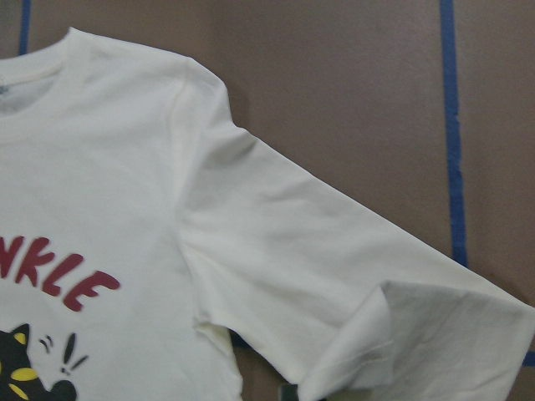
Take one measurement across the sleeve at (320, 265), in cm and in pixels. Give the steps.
True size ≈ 13.9 cm
Edge pixels: (258, 351), (363, 207)
Apparent size = √((363 − 258)² + (351 − 207)²) = 178 px
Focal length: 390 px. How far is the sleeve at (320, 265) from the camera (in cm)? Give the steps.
Depth = focal length × true size ÷ apparent size = 390 × 13.9 ÷ 178 = 30.5 cm
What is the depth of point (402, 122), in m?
0.314
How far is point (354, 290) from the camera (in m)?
0.294
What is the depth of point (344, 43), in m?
0.333
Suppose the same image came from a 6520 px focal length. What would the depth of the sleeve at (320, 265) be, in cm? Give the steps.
Depth = focal length × true size ÷ apparent size = 6520 × 13.9 ÷ 178 = 509.1 cm
